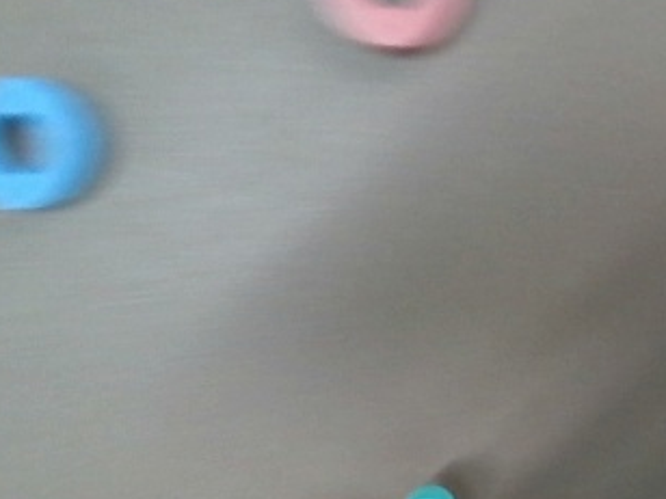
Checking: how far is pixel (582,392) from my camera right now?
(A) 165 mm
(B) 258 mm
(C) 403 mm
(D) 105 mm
A
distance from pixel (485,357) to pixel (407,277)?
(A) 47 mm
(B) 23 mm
B
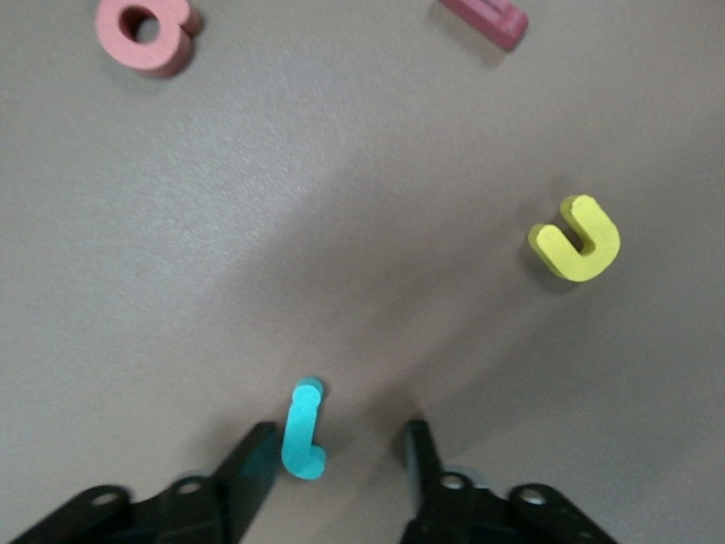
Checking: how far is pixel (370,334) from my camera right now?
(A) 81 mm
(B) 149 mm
B
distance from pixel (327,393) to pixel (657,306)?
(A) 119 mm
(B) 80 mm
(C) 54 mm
A
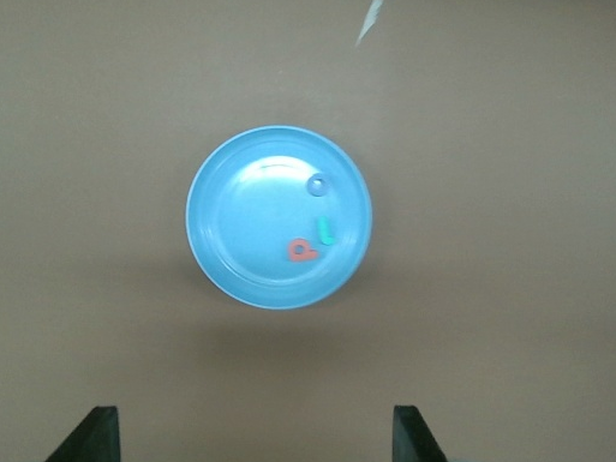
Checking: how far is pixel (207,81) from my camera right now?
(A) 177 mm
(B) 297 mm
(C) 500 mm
C
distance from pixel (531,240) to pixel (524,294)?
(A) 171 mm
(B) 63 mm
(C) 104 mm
B
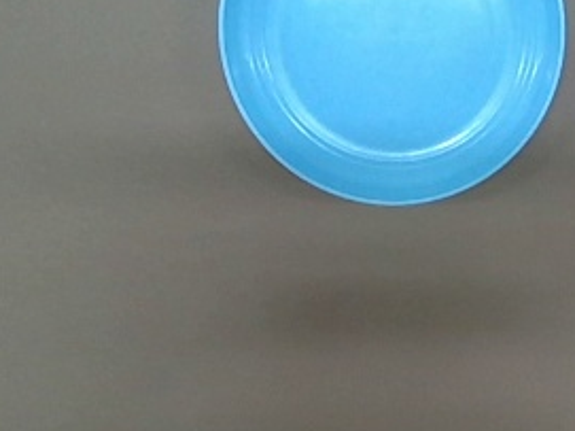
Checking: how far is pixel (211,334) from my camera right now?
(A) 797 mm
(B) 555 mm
B
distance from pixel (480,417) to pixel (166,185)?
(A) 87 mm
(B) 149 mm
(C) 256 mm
C
